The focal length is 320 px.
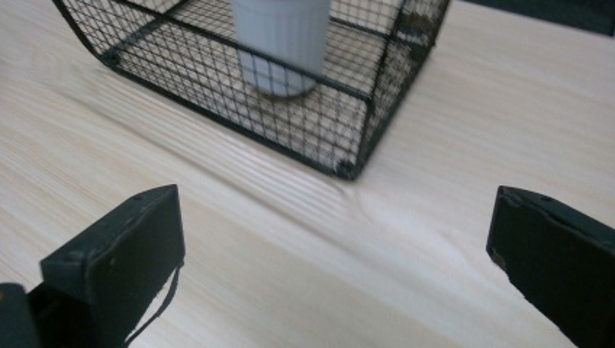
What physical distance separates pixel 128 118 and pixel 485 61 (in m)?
0.39

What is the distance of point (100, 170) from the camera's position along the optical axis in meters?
0.28

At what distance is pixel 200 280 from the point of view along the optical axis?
22.4 cm

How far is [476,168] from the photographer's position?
273 mm

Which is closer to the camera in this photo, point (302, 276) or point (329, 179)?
point (302, 276)

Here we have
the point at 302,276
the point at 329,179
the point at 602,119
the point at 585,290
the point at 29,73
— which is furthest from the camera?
the point at 29,73

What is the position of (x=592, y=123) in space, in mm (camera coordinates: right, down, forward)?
(273, -48, 300)

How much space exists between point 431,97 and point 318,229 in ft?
0.61

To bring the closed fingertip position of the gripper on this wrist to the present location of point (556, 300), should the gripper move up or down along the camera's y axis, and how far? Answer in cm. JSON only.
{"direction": "down", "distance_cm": 2.1}

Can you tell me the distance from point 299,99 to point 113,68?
0.21 metres

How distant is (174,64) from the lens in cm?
34.9

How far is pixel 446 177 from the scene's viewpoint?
268 millimetres

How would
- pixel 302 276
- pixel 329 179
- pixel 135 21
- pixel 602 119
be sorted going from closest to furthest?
1. pixel 302 276
2. pixel 329 179
3. pixel 602 119
4. pixel 135 21

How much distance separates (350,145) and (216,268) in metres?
0.15

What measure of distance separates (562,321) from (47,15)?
57.8 cm

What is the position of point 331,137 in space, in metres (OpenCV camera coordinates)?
(0.023, -0.034, 0.291)

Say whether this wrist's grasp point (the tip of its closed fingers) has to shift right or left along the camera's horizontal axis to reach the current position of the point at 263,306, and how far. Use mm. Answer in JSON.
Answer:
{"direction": "left", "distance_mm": 39}

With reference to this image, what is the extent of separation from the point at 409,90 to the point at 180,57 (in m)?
0.26

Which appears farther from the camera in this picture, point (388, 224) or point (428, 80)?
point (428, 80)

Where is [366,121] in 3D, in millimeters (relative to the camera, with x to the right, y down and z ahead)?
(40, -35, 211)

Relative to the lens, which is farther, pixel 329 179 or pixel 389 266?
pixel 329 179

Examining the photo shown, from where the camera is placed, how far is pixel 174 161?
0.28 meters

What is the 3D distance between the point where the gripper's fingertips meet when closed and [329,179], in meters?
0.16

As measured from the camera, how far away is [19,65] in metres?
0.36

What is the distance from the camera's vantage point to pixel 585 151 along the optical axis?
0.28m

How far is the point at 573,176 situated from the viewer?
26.8 cm

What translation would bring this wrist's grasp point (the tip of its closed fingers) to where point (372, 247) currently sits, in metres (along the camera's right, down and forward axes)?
(0.040, 0.048, 0.123)
